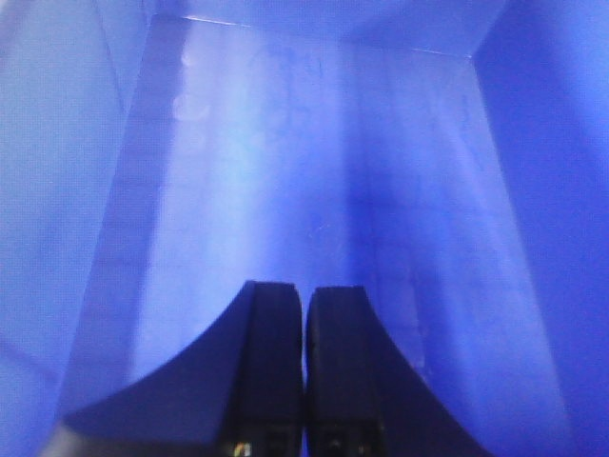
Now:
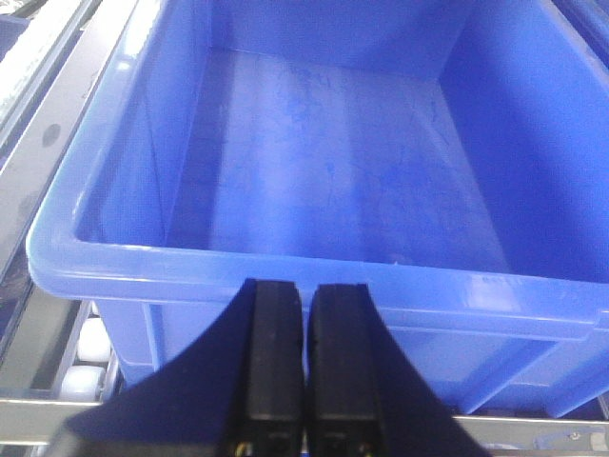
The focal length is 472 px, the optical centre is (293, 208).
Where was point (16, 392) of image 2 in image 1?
out of view
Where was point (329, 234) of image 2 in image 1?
hidden
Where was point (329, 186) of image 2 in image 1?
[313, 252]
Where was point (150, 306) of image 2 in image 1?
out of view
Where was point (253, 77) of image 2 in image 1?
[214, 64]
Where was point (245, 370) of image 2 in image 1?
on the gripper
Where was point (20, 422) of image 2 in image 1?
out of view
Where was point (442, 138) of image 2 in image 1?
[474, 158]
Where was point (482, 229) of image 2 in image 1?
[526, 318]
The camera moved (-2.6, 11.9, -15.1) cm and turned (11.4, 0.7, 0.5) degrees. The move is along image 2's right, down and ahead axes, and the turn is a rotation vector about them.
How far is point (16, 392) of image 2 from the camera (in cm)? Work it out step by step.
Match in image 1: out of view, so can't triangulate
Depth ≈ 30.1 cm
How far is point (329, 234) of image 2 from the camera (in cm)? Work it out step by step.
Match in image 1: hidden, so can't triangulate
Depth ≈ 43.0 cm
